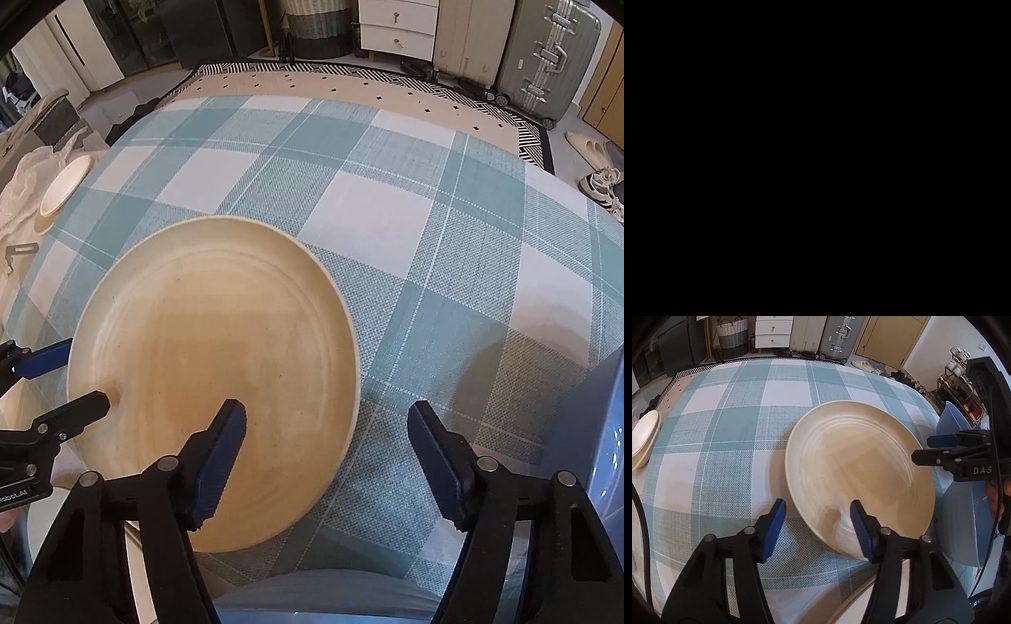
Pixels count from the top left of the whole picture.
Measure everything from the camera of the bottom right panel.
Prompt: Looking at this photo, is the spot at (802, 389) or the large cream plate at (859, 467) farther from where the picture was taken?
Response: the spot at (802, 389)

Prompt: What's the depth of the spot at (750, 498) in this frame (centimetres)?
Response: approx. 15.1 cm

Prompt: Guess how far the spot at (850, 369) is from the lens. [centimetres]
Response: approx. 35.3 cm

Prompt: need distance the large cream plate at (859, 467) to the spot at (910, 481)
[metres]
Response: approx. 0.095 m

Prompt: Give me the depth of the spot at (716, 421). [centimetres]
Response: approx. 18.5 cm

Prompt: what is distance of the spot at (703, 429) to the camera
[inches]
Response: approx. 6.9 in

